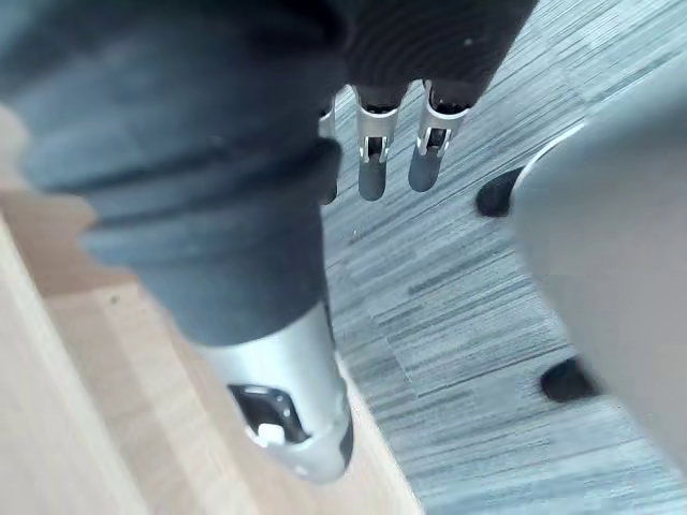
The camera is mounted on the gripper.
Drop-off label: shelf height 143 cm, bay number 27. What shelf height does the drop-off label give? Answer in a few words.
143 cm
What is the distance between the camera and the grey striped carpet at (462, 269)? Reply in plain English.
23.6 inches from the camera.
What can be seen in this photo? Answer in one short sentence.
A robot hand with black and silver fingers, a light wooden surface, a striped floor covering and a pale rounded object with dark feet.
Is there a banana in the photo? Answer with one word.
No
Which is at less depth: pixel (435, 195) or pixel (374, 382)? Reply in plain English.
I'd say pixel (435, 195).
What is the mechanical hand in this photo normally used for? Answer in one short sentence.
It is used for gripping and handling objects.
